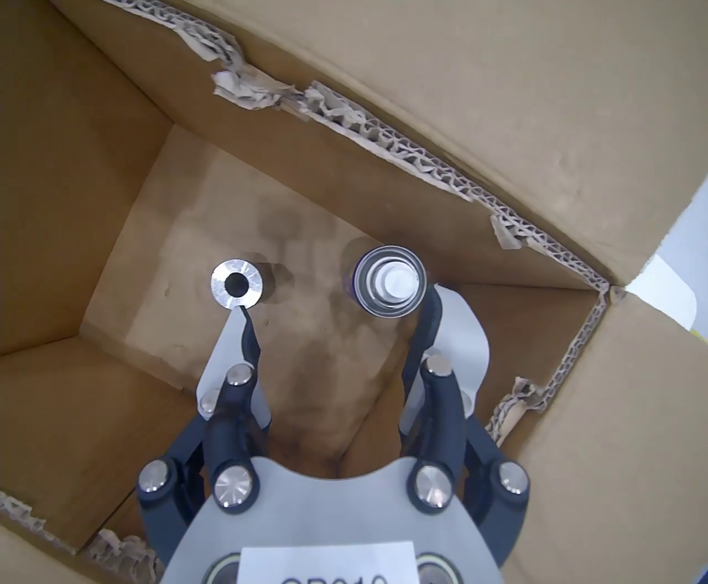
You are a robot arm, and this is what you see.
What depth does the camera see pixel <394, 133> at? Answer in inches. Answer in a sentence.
In this image, the depth of pixel <394, 133> is roughly 3.8 in.
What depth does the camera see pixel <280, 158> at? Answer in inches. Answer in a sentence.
In this image, the depth of pixel <280, 158> is roughly 6.8 in.
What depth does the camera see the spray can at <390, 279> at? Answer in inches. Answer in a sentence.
In this image, the depth of the spray can at <390, 279> is roughly 5.7 in.
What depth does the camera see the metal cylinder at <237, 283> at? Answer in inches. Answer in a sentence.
In this image, the depth of the metal cylinder at <237, 283> is roughly 8.0 in.
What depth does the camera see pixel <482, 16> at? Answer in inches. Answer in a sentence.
In this image, the depth of pixel <482, 16> is roughly 3.4 in.
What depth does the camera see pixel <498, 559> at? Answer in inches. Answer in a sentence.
In this image, the depth of pixel <498, 559> is roughly 2.3 in.
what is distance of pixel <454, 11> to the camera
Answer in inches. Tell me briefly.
Along the camera's viewing axis, pixel <454, 11> is 3.4 in out.
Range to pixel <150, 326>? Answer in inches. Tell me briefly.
The image puts pixel <150, 326> at a depth of 9.7 in.
